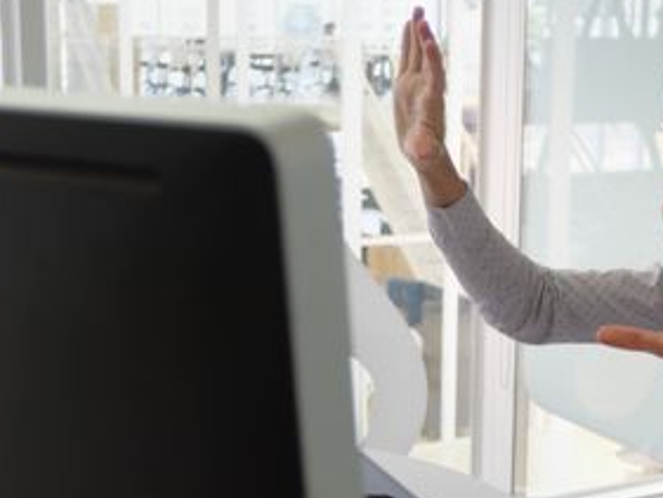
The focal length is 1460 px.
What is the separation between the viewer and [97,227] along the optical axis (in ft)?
2.10

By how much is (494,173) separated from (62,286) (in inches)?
118

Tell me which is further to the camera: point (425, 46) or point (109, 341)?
point (425, 46)

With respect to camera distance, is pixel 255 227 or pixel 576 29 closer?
pixel 255 227

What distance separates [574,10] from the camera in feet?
10.8

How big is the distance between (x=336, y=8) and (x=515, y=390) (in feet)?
3.53

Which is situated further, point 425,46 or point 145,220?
point 425,46

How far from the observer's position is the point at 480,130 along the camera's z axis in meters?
3.65

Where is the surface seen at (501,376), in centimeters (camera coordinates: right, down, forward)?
(44, 33, 373)

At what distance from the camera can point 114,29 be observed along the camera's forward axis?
11.2 ft

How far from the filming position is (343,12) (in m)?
3.73

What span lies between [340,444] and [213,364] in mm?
63

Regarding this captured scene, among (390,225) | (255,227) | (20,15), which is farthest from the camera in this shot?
(390,225)

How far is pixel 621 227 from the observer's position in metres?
3.16

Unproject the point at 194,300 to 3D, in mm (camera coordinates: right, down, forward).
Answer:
(-56, 22, 612)

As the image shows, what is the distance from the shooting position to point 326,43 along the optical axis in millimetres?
3751

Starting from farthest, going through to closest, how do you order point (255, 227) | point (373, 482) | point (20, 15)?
point (20, 15), point (373, 482), point (255, 227)

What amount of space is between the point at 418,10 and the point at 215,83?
1590 millimetres

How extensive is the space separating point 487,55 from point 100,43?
938 millimetres

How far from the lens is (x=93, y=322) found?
25.7 inches

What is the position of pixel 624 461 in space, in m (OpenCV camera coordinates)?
(0.75, 0.54, 3.67)

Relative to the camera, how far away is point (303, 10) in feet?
12.1

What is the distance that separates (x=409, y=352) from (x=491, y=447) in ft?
3.65
